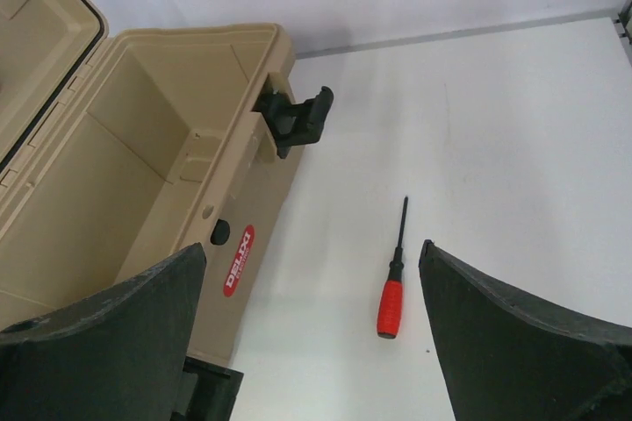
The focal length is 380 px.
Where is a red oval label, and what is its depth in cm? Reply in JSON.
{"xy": [237, 260], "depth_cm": 38.9}
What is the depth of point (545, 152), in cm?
43.8
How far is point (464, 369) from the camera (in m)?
0.10
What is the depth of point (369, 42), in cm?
60.4
